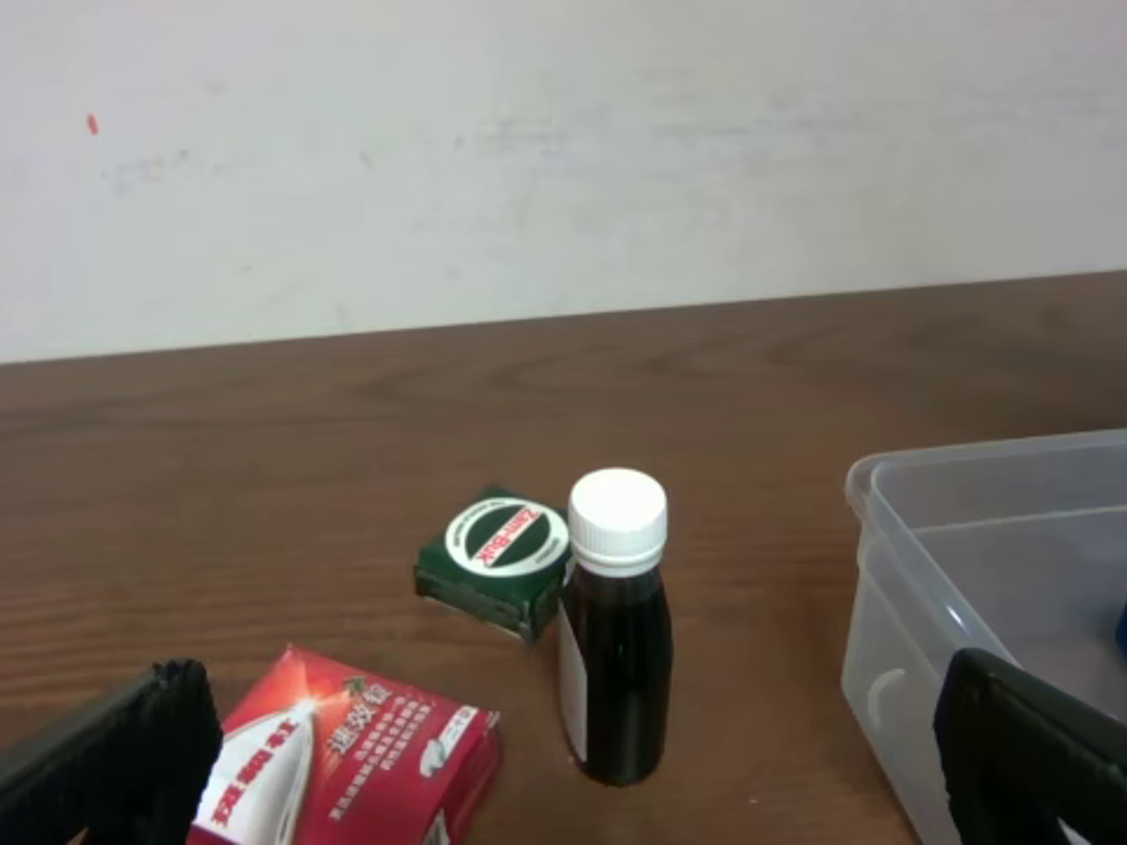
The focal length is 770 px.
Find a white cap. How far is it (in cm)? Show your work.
Location: (616, 508)
Edge pixels: (617, 470), (617, 576)
Size in the image = 576 - 470 = 106 px
Actual size ≈ 3.2 cm
Distance from the camera = focal length * actual size / size in the image = 770 * 3.2 / 106 = 23.2 cm
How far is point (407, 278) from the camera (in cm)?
58.3
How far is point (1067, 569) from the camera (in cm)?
29.0
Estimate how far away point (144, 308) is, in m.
0.57
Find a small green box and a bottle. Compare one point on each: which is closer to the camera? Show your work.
Small green box: pixel (491, 564), depth ≈ 33.5 cm
Bottle: pixel (611, 620), depth ≈ 23.5 cm
Depths: 23.5 < 33.5
Closer: bottle
